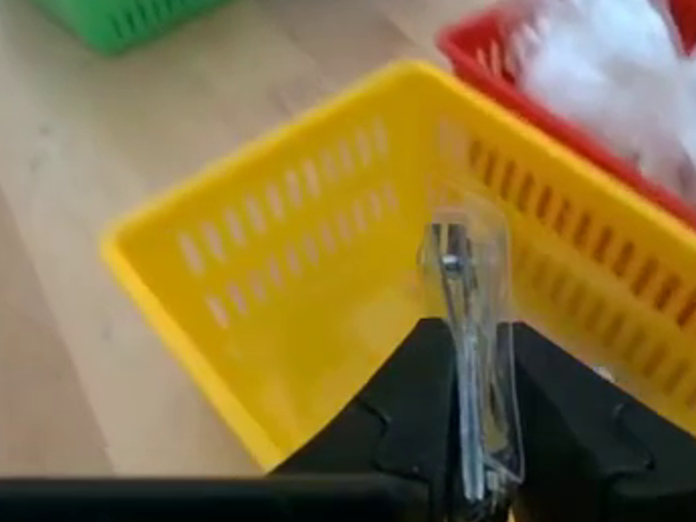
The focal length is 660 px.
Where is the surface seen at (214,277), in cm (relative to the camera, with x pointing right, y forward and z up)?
(-3.8, 19.1, -0.5)

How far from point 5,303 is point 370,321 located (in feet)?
0.418

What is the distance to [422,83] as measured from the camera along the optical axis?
0.202 metres

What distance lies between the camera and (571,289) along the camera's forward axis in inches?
7.51

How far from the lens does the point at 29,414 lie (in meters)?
0.212

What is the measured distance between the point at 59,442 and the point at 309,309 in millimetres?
85

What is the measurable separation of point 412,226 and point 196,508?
0.651 ft

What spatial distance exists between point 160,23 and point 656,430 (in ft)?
1.003

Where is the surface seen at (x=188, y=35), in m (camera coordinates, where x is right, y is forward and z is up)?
(-0.077, 0.318, 0.110)

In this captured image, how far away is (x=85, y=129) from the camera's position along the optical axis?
11.09 inches

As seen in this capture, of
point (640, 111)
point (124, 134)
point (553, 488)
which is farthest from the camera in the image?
point (124, 134)

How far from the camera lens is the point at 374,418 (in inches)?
2.78

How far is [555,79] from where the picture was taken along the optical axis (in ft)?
0.697

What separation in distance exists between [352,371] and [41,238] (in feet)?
0.425

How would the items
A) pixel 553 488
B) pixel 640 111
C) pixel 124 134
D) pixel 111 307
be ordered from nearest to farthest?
pixel 553 488, pixel 640 111, pixel 111 307, pixel 124 134

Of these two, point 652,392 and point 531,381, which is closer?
point 531,381

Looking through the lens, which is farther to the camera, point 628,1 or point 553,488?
point 628,1

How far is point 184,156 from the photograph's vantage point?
0.270 metres

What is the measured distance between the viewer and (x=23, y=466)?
202 millimetres

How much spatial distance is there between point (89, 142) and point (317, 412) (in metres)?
0.157

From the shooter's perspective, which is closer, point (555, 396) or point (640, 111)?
point (555, 396)

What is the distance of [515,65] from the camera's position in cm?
22.6

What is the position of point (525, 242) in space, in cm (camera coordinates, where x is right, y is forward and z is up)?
(5.5, 19.8, 0.6)
